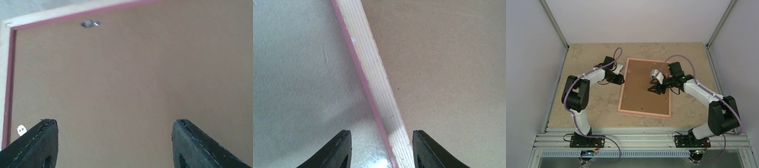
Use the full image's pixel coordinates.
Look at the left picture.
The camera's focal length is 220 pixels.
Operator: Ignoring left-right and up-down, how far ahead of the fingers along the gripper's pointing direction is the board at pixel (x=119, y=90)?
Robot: Approximately 13.0 centimeters.
